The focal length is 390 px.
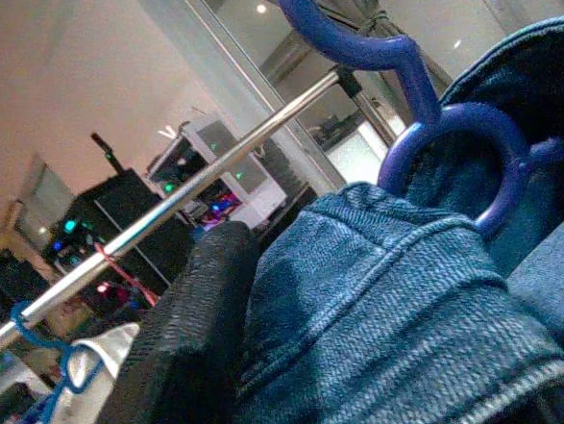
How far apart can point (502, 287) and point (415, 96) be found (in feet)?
0.173

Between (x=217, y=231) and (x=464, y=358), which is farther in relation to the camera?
(x=217, y=231)

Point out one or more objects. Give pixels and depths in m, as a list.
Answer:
- hook (439, 132): 0.096 m
- denim (381, 306): 0.067 m

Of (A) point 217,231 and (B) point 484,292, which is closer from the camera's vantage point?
(B) point 484,292

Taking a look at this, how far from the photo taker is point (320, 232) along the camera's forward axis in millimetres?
93

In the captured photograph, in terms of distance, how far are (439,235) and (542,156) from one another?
5.5cm

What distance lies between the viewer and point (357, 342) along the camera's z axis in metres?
0.067

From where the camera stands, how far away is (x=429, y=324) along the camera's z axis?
0.061 metres

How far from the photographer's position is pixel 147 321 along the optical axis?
6.4cm

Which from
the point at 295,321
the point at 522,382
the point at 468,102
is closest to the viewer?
the point at 522,382

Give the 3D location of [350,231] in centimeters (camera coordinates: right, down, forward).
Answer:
(1.5, 0.4, 8.5)

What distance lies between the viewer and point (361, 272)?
0.074 meters

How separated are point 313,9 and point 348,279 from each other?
0.175ft

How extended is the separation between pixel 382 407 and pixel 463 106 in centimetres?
7.5

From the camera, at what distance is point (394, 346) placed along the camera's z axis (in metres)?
0.063

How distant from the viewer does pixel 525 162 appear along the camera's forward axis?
3.84 inches

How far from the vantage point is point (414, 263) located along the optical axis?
6.7 centimetres

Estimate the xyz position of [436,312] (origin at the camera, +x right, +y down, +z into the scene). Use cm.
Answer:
(2.4, 1.6, 6.1)
